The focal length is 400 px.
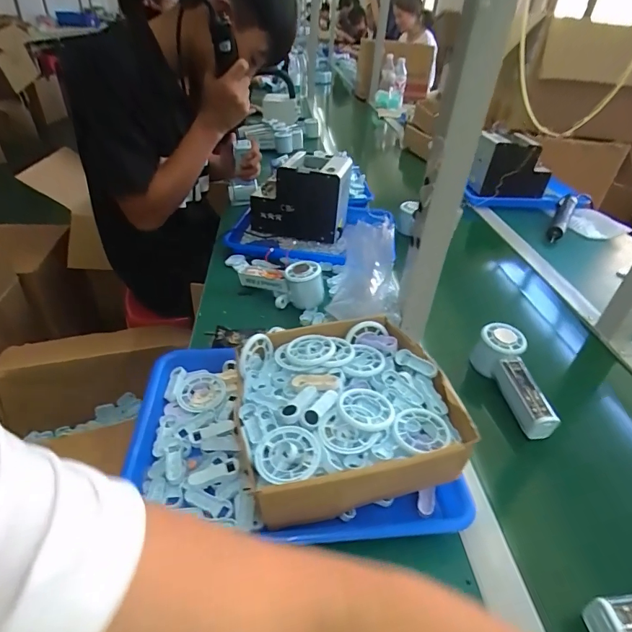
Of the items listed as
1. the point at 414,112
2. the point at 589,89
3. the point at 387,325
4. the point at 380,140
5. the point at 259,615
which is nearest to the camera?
the point at 259,615

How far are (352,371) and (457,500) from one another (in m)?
0.161

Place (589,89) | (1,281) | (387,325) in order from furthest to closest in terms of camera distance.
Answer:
(1,281)
(589,89)
(387,325)

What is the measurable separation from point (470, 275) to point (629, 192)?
64.0cm

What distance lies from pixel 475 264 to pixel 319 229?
2.310 feet

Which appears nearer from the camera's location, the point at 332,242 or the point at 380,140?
the point at 332,242

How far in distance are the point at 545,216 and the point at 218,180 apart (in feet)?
2.720

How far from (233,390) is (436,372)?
247 millimetres

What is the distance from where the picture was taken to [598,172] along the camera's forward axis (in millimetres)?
1348

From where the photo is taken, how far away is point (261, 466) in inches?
14.19

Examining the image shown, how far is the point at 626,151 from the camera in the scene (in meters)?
1.299

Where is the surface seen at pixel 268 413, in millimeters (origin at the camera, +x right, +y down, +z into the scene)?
(-48, 99, 406)

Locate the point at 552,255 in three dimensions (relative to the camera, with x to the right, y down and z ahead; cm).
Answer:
(54.0, -13.9, 91.7)

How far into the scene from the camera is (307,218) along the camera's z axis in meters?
0.802

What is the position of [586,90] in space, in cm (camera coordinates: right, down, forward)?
(72.4, -60.4, 107.5)

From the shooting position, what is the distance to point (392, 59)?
177.8cm

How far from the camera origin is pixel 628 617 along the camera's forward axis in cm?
31.1

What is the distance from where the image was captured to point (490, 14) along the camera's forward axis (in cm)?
33.4

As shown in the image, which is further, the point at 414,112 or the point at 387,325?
the point at 414,112

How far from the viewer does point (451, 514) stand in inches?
14.85

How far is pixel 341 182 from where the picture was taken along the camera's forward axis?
0.768 m

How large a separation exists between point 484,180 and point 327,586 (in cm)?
109.6

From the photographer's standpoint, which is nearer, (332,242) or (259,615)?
(259,615)
